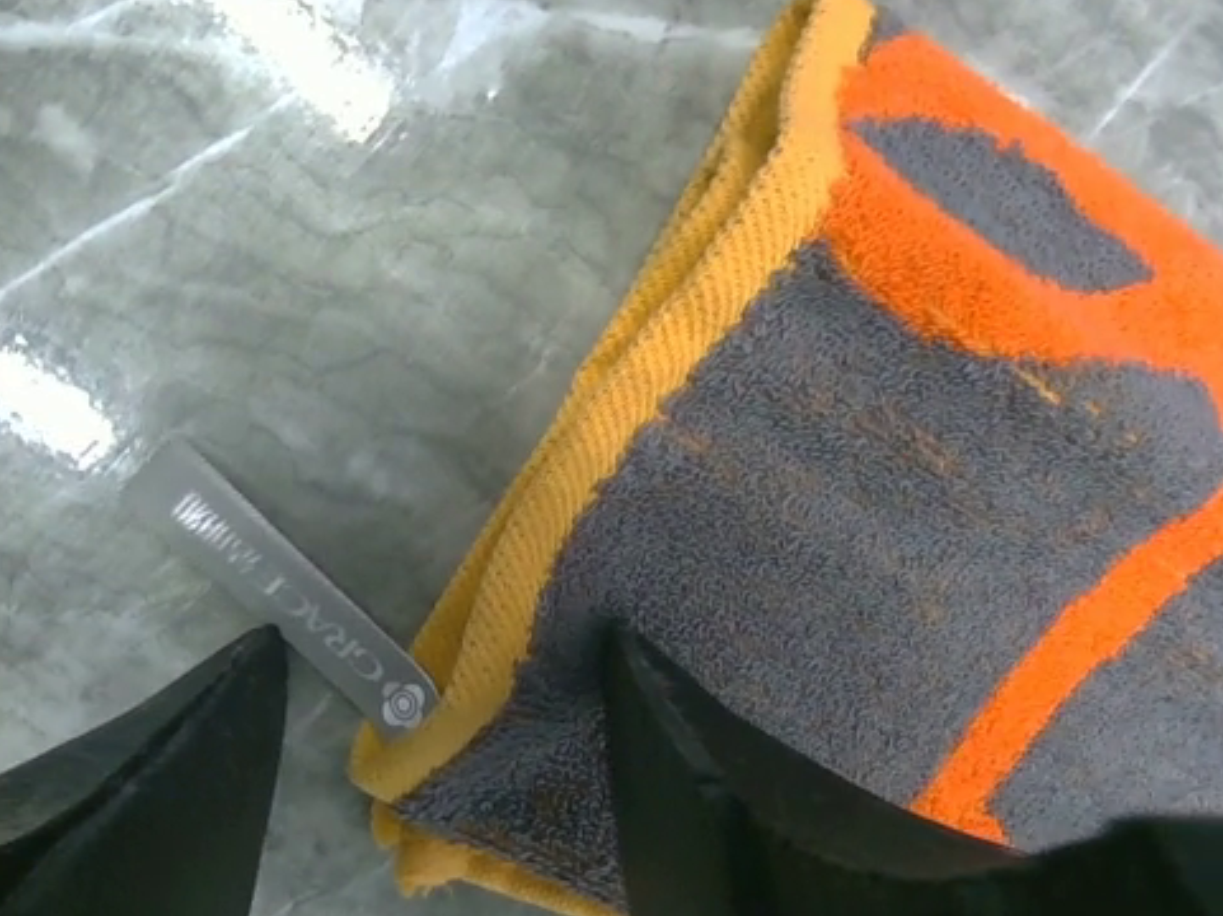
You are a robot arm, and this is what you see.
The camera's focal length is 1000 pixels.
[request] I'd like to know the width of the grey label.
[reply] 1.1 cm
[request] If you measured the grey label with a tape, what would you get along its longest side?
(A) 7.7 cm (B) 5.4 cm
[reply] B
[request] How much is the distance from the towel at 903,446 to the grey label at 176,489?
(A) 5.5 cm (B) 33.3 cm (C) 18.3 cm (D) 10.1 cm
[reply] D
